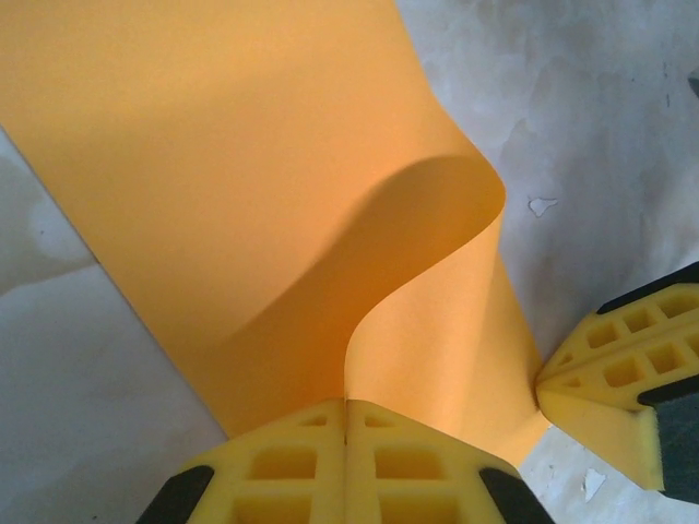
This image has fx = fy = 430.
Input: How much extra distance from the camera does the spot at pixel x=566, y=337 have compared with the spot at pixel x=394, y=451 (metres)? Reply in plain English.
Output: 0.091 metres behind.
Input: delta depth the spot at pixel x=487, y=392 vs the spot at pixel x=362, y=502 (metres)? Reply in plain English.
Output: Approximately 0.083 metres.
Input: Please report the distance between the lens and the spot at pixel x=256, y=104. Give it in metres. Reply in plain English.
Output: Approximately 0.098 metres.
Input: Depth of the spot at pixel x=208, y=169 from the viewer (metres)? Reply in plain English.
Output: The depth is 0.092 metres.
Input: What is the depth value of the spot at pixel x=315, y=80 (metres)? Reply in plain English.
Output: About 0.105 metres.
